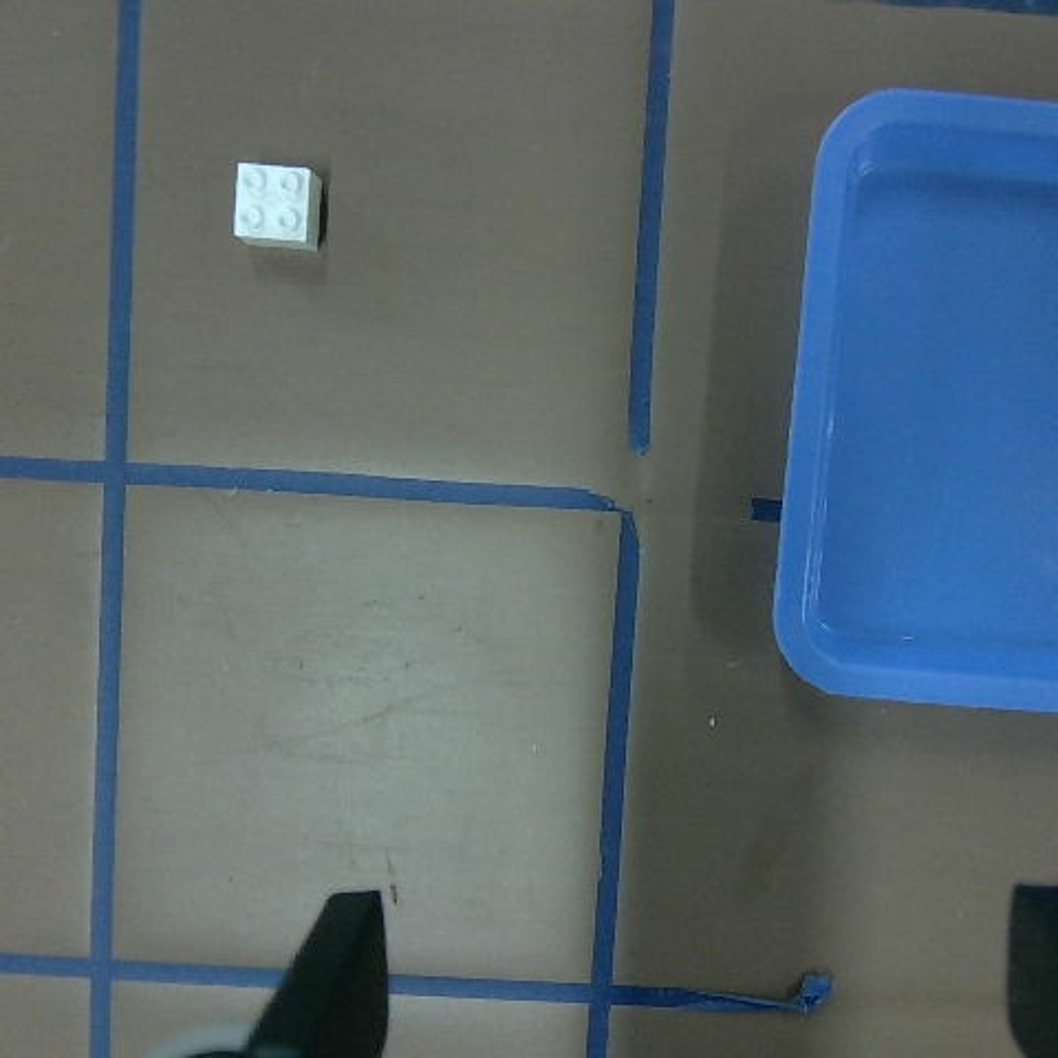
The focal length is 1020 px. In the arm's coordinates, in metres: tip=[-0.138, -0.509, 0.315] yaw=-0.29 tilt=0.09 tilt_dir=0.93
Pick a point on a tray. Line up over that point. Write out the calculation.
Tray: pixel (1054, 479)
Spot straight below the gripper: (635, 633)
Error right in the image ≈ 0.197 m
Error up in the image ≈ 0.069 m
Image right, in the arm's axes = (cos(yaw), sin(yaw)) = (cos(-0.29), sin(-0.29)) = (0.958, -0.286)
Image up, in the arm's axes = (-sin(yaw), cos(yaw)) = (0.286, 0.958)
Move = error right × image right + error up × image up = 0.197 × (0.958, -0.286) + 0.069 × (0.286, 0.958) = (0.208, 0.010) m
Target = tip + move = (-0.138, -0.509) + (0.208, 0.010) = (0.070, -0.499) m
Length of the move = √(0.208² + 0.010²) = 0.208 m
Lined up already (within 0.02 m)? 0.208 ≥ 0.02, so no
